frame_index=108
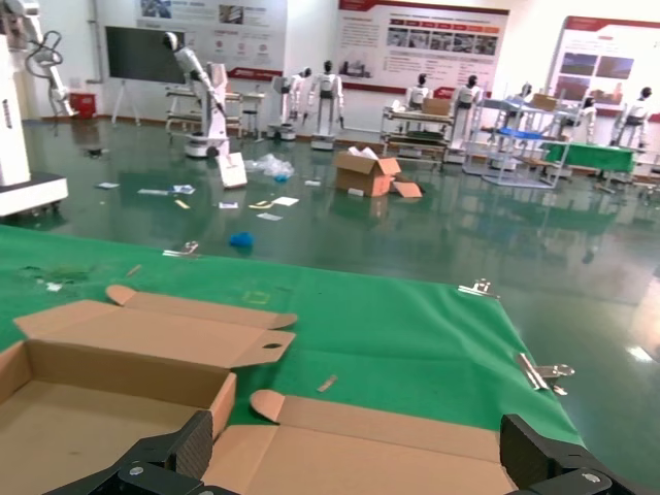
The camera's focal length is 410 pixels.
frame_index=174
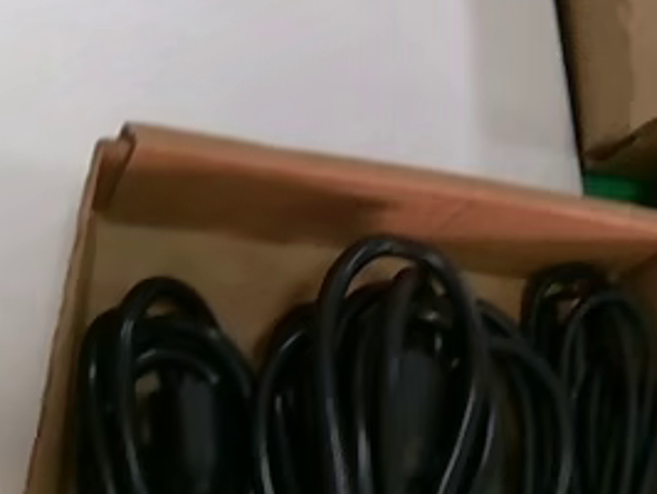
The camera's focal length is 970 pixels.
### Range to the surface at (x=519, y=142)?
~0.36 meters

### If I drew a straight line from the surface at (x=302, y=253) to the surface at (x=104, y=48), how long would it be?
~0.09 meters

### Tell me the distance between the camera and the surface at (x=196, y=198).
~0.28 meters

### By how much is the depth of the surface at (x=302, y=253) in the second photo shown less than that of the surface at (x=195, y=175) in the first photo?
4.26 meters

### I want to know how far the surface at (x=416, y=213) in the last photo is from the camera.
~0.28 meters

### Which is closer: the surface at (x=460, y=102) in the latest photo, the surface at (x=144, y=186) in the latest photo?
the surface at (x=144, y=186) in the latest photo

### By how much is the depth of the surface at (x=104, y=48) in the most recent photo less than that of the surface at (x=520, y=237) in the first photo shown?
3.39 meters

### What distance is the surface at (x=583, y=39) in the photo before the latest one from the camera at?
~5.93 meters

